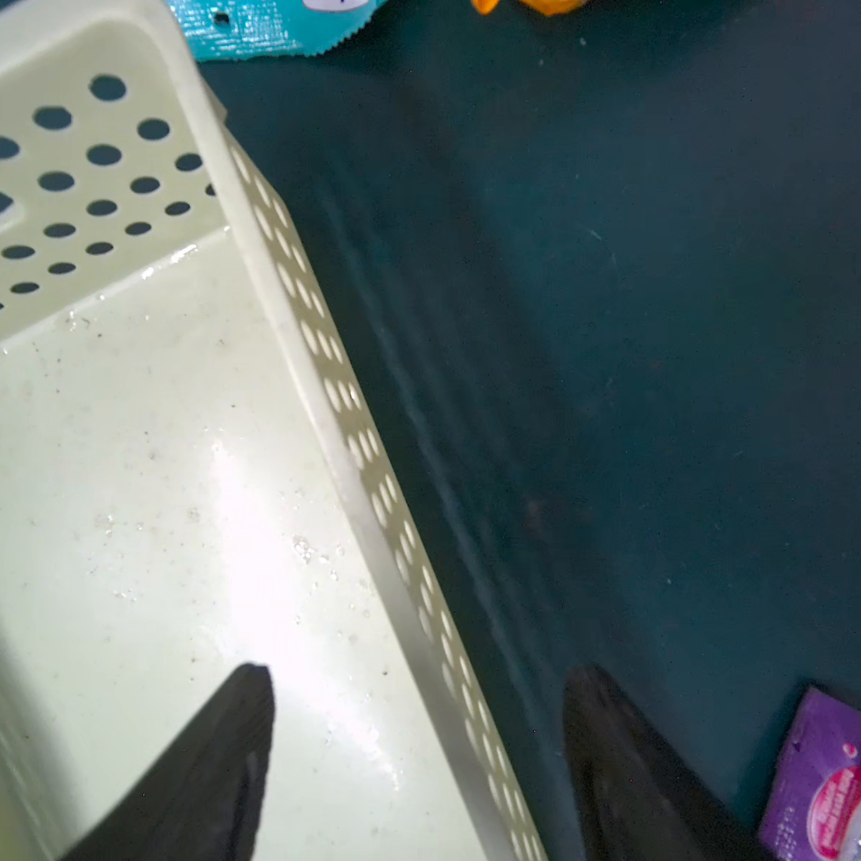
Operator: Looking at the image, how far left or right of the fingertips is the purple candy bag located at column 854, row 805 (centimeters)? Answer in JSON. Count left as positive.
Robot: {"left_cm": -14.1}
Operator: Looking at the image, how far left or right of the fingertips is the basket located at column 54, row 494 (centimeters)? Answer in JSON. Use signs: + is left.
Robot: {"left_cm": 14.2}
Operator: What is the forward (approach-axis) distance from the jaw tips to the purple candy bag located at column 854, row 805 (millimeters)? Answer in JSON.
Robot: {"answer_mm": 25}
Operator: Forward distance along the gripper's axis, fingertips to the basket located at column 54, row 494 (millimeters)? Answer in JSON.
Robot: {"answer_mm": 95}
